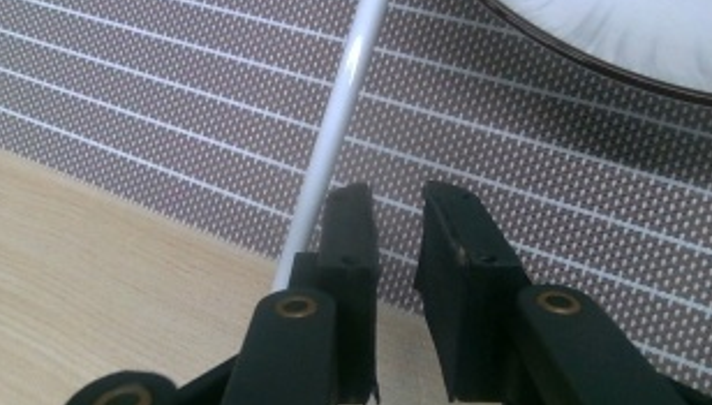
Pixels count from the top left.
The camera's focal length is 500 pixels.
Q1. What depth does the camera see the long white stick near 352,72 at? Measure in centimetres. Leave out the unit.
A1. 9.7

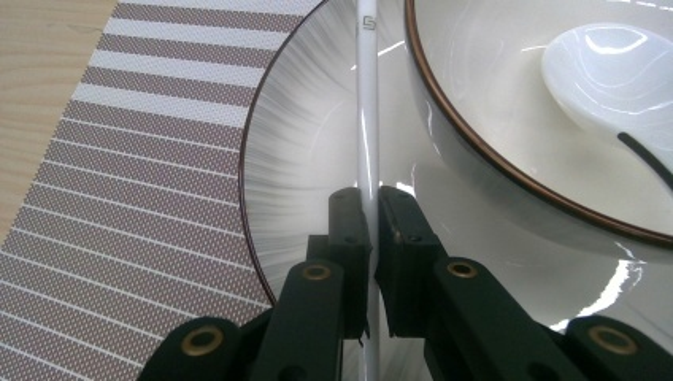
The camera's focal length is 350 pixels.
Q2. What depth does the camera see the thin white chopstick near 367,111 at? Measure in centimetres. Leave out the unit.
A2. 9.2

